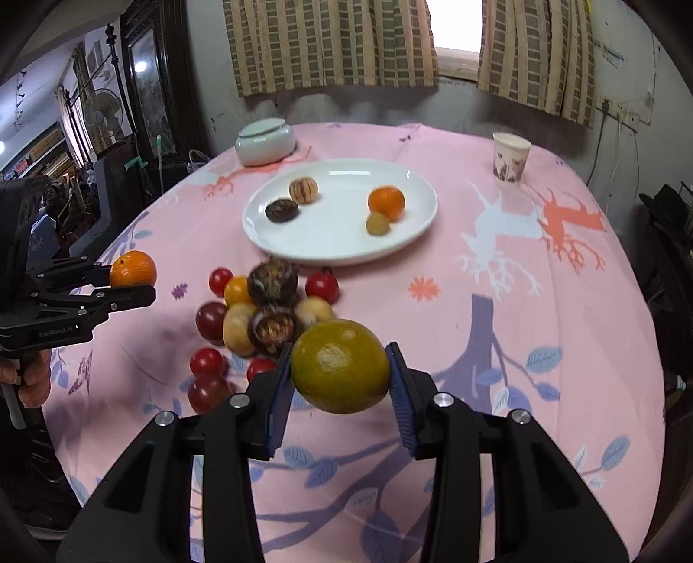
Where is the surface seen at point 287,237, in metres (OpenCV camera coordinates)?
(-0.070, -0.058, 0.329)

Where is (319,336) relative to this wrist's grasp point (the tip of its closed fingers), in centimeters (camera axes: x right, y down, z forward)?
(-1.0, -1.7, -3.2)

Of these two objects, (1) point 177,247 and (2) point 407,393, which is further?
(1) point 177,247

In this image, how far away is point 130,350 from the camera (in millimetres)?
236

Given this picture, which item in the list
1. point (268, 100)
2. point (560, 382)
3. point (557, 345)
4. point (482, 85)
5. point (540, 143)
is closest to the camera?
point (560, 382)

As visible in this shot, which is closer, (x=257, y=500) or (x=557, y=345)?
(x=257, y=500)

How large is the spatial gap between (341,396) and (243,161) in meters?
0.583

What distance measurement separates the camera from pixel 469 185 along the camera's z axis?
0.384 m

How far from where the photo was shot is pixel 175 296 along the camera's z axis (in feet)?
0.952

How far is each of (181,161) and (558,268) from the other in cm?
170.4

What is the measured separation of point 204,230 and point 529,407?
18.37 inches

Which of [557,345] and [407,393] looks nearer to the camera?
[407,393]

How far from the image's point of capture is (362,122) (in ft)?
3.362

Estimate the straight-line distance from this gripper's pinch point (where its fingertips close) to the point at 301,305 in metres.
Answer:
0.108

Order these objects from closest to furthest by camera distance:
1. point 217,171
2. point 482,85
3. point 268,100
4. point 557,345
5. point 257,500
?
point 257,500
point 557,345
point 217,171
point 482,85
point 268,100

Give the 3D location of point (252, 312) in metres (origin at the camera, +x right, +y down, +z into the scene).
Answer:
(-0.076, 0.025, 0.214)

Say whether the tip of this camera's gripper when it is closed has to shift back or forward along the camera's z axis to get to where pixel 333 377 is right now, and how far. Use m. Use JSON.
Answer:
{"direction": "back", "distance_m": 0.041}

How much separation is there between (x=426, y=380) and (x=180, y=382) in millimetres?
233

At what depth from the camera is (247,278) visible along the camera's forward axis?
0.732 ft

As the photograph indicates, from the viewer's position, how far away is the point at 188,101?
1.041m

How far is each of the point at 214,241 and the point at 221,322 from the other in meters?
0.180

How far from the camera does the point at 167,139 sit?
1156 mm

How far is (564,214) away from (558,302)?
0.656 ft

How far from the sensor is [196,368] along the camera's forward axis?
0.198 m

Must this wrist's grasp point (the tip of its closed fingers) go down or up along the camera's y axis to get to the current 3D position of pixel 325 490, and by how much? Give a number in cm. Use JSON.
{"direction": "down", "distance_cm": 11.0}

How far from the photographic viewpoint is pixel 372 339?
10.0 cm

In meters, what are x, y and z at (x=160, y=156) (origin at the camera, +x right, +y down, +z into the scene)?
(-1.150, -0.793, 1.241)
